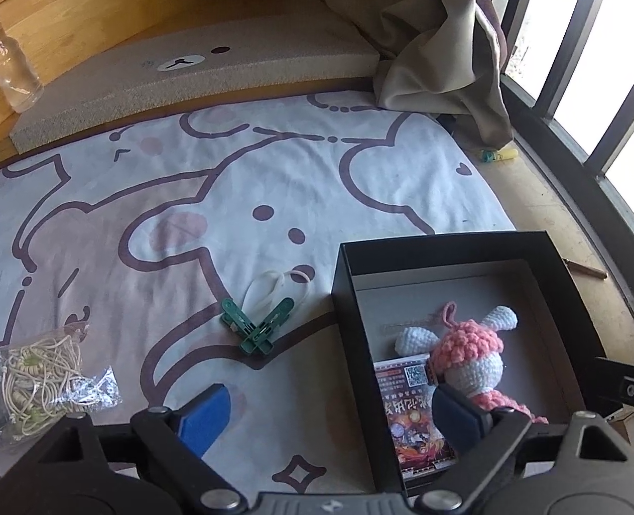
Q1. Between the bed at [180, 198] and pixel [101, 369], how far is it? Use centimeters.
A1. 19.2 centimeters

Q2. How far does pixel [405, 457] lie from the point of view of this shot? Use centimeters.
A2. 22.2 centimeters

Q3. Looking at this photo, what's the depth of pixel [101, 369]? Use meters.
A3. 0.262 meters

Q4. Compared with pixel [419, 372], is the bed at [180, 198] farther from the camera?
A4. yes

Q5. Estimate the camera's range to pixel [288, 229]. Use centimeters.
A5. 35.6 centimeters

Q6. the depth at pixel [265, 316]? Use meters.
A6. 0.296 meters

